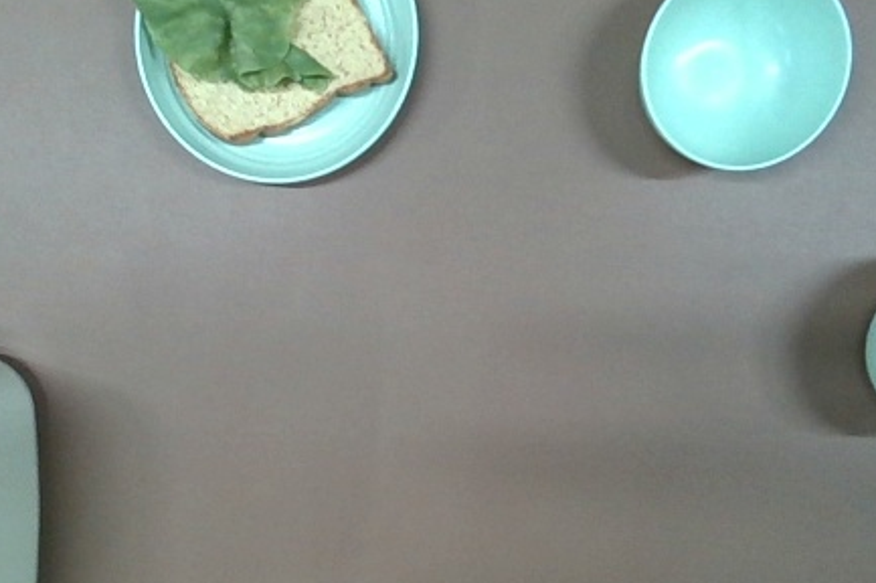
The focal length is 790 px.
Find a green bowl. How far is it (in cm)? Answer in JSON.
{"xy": [743, 75], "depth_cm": 54.9}
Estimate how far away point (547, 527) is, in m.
0.62
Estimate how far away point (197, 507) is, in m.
0.63
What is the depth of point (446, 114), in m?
0.57
